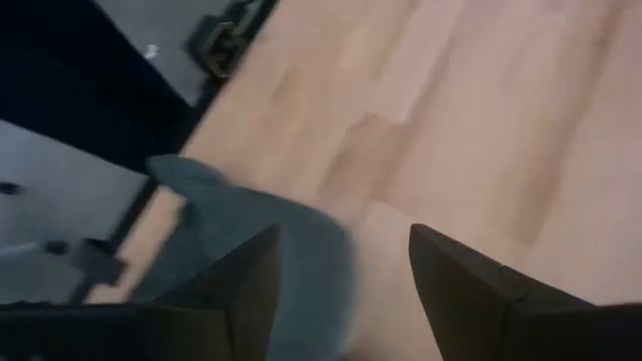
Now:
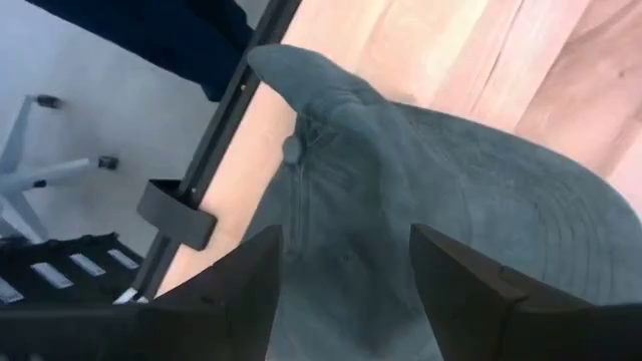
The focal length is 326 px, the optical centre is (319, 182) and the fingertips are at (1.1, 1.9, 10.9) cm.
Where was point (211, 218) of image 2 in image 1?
[122, 265]
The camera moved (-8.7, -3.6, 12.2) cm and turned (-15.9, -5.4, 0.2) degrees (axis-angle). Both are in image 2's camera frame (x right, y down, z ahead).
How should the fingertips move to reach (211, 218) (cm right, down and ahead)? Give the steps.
Match in image 1: (122, 265)
Lens distortion: small
Without the rotation = (122, 265) rotated by (15.9, 5.4, -0.2) degrees = (167, 172)
Parallax in y = 172 - 218 = -46 px
Pixels from centre = 172 - 182 = -10 px
Depth = (focal length * move down - pixels from centre * move ahead) / parallax = (326 * (-3.6) - (-10) * 12.2) / (-46) = (-1173.6 - (-122)) / (-46) = -1051.6 / (-46) = 22.9 cm
Right of the camera = (x - centre x) * depth / focal length = (211 - 319) * 22.9 / 326 = -7.6 cm
Down from the camera = (y - centre y) * depth / focal length = (218 - 182) * 22.9 / 326 = 2.5 cm
Offset = (right, down, depth) - fingertips = (-7.6, 2.5, 22.9) - (1.1, 1.9, 10.9) = (-8.7, 0.6, 12.0) cm
Between the fingers? no
